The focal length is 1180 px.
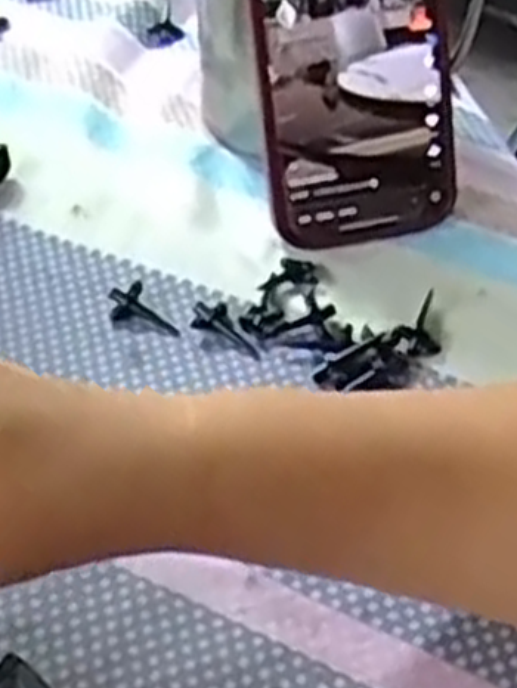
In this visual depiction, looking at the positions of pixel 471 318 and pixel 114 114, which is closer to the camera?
pixel 471 318

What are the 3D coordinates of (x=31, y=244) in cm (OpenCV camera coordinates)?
(-9.1, -4.0, 47.5)

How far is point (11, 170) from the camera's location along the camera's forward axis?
50.4 cm

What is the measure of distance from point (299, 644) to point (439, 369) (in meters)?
0.123

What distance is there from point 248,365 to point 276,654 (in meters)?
0.120

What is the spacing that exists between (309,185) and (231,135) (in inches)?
2.96

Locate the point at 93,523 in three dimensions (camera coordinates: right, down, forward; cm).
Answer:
(-3.5, 3.8, 25.2)

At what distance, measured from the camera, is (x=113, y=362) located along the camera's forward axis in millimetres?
431

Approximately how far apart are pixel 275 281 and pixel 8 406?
22.0cm

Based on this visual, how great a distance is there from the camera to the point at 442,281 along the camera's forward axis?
0.460m

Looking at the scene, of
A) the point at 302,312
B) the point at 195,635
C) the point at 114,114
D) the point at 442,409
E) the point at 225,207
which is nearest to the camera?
the point at 442,409

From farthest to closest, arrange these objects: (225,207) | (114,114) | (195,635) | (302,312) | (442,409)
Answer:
(114,114) → (225,207) → (302,312) → (195,635) → (442,409)

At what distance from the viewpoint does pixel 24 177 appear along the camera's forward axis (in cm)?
50.1

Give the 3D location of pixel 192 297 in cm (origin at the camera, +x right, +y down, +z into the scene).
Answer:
(-2.5, -1.8, 44.9)

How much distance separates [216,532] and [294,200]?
0.217 m

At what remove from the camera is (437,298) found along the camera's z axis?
0.445 meters

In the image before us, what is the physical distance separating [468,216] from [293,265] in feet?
0.265

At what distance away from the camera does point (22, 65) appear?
0.569 meters

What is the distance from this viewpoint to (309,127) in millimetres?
457

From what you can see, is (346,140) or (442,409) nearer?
(442,409)

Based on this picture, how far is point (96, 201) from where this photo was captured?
49.0 centimetres

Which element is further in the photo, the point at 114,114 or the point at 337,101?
the point at 114,114

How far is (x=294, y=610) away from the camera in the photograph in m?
0.353
